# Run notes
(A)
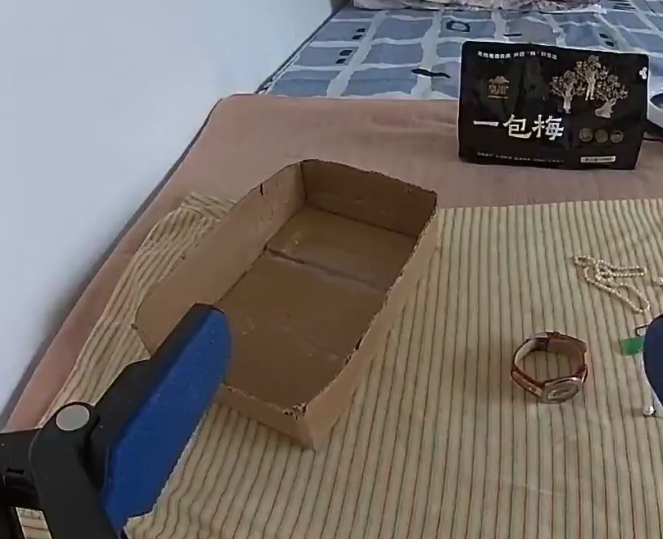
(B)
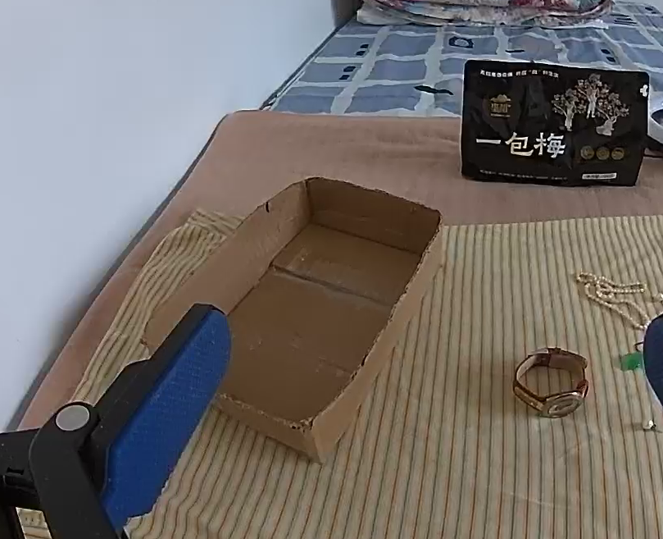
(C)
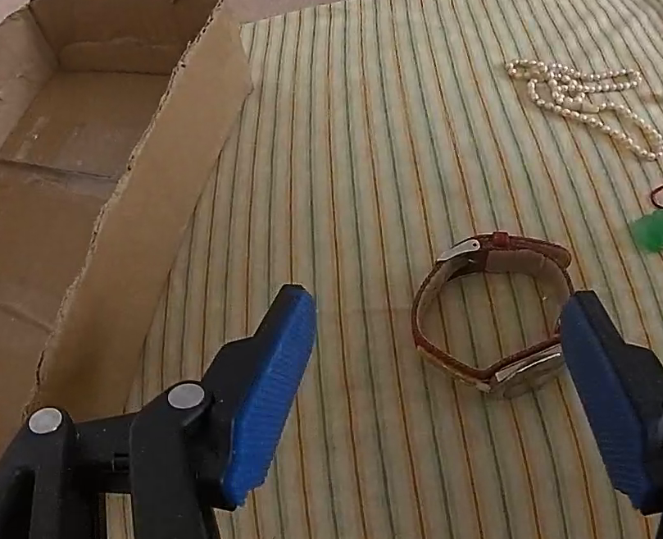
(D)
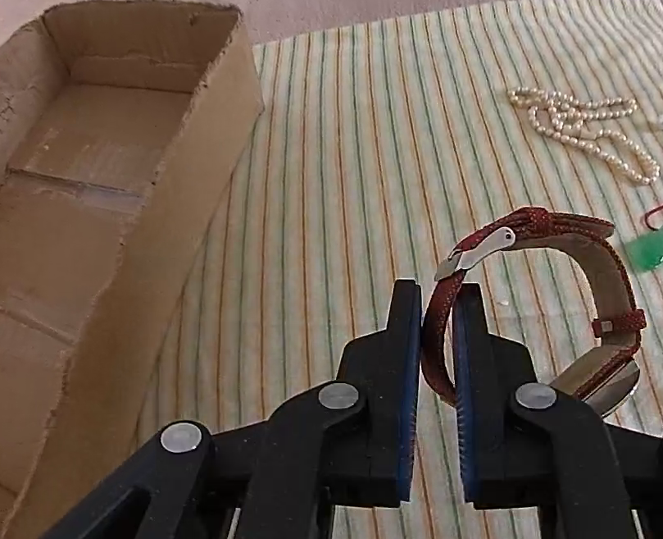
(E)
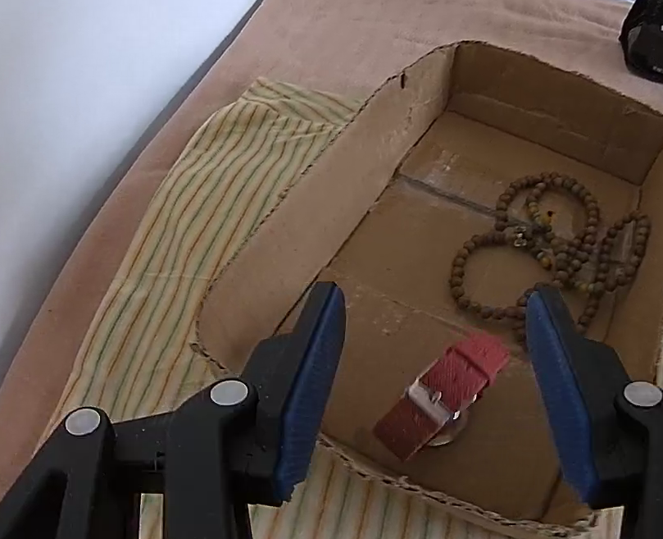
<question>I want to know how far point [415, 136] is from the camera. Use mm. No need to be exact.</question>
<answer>Approximately 325 millimeters</answer>
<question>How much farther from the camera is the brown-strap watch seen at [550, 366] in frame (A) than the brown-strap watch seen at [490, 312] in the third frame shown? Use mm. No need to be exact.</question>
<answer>196 millimeters</answer>
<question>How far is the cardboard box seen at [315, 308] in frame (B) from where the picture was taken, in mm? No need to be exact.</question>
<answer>Approximately 481 millimeters</answer>
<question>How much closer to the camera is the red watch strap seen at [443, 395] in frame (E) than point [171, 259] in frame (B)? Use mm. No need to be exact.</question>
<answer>386 millimeters</answer>
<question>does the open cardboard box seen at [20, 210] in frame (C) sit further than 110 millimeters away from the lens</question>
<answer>Yes</answer>
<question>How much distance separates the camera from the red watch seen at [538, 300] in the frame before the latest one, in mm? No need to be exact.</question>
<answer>Approximately 195 millimeters</answer>
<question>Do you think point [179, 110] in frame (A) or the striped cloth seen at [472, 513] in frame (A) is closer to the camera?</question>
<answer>The striped cloth seen at [472, 513] in frame (A)</answer>
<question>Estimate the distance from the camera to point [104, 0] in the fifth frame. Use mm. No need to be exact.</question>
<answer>Approximately 292 millimeters</answer>
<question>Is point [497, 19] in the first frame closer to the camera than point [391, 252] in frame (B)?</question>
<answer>No</answer>
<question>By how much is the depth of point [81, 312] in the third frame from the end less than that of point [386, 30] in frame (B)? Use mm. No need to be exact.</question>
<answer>1052 millimeters</answer>
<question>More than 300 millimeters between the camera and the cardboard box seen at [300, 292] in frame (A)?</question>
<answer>Yes</answer>
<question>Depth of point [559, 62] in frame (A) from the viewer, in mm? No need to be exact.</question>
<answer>Approximately 514 millimeters</answer>
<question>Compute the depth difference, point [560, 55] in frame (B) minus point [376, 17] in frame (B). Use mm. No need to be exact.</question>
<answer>Approximately -253 millimeters</answer>
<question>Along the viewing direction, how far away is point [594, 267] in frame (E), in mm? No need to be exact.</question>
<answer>Approximately 263 millimeters</answer>
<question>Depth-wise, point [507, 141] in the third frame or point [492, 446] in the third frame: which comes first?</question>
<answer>Point [492, 446] in the third frame</answer>
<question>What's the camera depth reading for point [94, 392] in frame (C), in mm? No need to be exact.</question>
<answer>Approximately 165 millimeters</answer>
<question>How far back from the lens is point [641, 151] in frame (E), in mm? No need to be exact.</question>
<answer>Approximately 278 millimeters</answer>
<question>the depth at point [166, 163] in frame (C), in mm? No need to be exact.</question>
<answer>Approximately 190 millimeters</answer>
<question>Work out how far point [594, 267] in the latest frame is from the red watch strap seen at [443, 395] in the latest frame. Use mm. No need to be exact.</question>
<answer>Approximately 147 millimeters</answer>
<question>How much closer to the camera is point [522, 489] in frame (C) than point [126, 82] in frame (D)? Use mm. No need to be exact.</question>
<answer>137 millimeters</answer>
